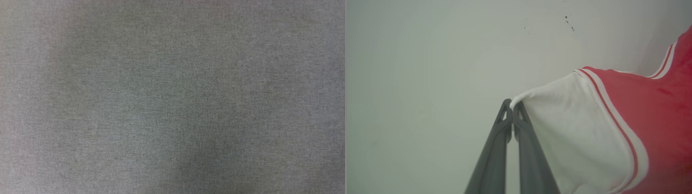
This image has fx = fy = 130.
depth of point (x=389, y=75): 27.4cm
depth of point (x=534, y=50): 30.1cm
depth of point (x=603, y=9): 29.4cm
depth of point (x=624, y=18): 28.3cm
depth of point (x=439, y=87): 30.3cm
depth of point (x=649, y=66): 30.1cm
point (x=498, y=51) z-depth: 29.9cm
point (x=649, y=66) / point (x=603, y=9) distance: 17.5cm
